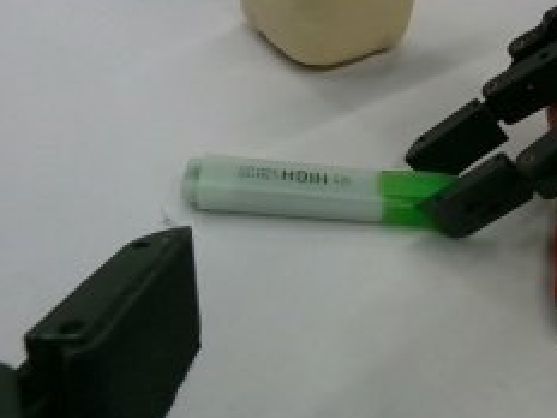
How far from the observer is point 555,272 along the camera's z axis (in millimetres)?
193

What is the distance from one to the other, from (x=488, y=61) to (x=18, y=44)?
27.4 centimetres

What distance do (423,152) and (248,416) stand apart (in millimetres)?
130

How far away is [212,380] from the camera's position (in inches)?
6.73

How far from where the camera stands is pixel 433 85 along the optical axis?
11.63 inches

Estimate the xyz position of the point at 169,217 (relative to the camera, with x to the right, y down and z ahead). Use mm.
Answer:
(-43, 4, 220)

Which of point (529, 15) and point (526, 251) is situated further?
point (529, 15)

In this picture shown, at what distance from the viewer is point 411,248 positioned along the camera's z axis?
210mm

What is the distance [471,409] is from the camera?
162mm

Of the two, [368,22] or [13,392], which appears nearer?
[13,392]

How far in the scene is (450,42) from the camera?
0.332 meters

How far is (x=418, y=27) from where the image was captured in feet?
1.124

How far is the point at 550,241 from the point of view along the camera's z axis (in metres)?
0.213

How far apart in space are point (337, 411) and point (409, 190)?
0.311 ft

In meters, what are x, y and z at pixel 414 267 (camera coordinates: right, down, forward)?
(0.054, 0.024, 0.203)

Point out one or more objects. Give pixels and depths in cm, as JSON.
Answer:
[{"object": "highlighter", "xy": [303, 186], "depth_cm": 21.5}]

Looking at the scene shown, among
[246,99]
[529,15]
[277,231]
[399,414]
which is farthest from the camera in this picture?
[529,15]

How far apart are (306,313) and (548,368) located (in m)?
0.089
